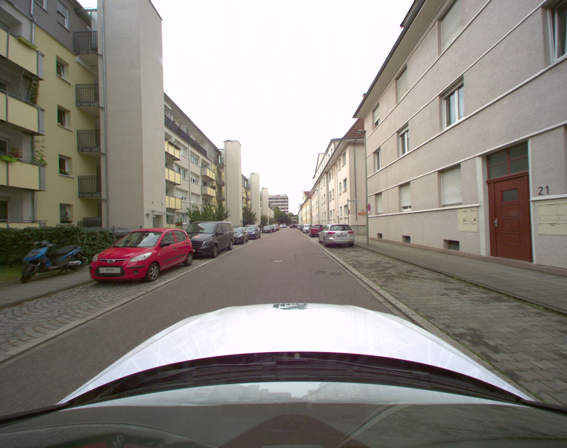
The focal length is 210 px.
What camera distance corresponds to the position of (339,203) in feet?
91.4

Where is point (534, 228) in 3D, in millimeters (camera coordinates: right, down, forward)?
(6220, 134, 5346)

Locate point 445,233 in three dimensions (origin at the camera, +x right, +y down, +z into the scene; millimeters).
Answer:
(6282, 413, 8422)

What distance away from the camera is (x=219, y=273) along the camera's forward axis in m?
6.88

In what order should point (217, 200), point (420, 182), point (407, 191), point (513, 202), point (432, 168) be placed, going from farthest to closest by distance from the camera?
point (217, 200)
point (407, 191)
point (420, 182)
point (432, 168)
point (513, 202)

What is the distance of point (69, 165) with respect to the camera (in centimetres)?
1265

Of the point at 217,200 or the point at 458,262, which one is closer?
the point at 458,262

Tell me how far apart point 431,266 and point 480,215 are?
2.49 meters

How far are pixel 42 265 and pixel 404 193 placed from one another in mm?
14998

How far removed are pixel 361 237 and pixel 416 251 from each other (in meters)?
9.12

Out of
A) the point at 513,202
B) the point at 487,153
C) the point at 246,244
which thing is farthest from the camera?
the point at 246,244

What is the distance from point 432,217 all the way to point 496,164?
2920mm

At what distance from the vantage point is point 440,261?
696 centimetres

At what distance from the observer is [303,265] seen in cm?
757

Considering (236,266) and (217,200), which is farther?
(217,200)

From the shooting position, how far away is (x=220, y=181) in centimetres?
4050

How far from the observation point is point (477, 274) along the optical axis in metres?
5.32

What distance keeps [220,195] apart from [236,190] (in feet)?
17.0

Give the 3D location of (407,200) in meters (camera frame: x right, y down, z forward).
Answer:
(6.44, -1.16, 11.40)

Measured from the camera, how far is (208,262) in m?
9.26

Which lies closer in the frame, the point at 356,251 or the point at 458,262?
the point at 458,262

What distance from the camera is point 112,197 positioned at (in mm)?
12826

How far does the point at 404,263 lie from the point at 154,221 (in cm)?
1499
